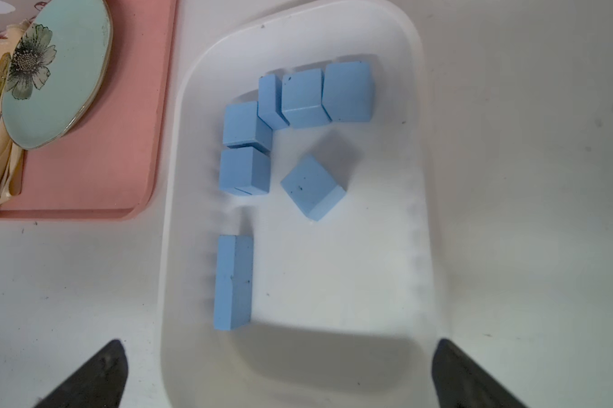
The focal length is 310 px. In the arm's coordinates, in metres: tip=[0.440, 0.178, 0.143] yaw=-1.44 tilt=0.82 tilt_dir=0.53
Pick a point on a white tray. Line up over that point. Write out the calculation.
White tray: pixel (314, 381)
Going straight down, the gripper lands at: (352, 312)
Error right in the picture: about -0.029 m
Error up in the picture: about -0.042 m
Picture right, in the arm's axes = (cos(yaw), sin(yaw)) = (cos(-1.44), sin(-1.44)) = (0.130, -0.991)
Picture up, in the arm's axes = (-sin(yaw), cos(yaw)) = (0.991, 0.130)
Move = error right * picture right + error up * picture up = -0.029 * (0.130, -0.991) + (-0.042) * (0.991, 0.130) = (-0.045, 0.023) m
Goal = tip + move = (0.440, 0.178) + (-0.045, 0.023) = (0.395, 0.201) m
Distance to move = sqrt((-0.045)^2 + 0.023^2) = 0.051 m
Lined up already (within 0.02 m)? 0.051 >= 0.02, so no
